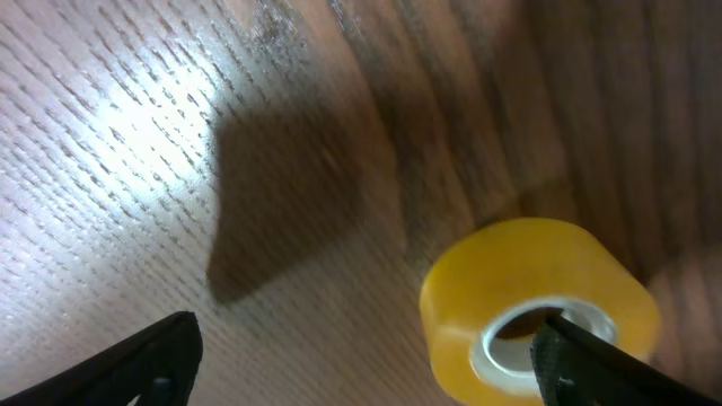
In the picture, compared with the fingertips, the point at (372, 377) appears lower.
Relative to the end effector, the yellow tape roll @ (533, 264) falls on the right.
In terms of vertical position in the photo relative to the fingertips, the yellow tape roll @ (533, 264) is further up.
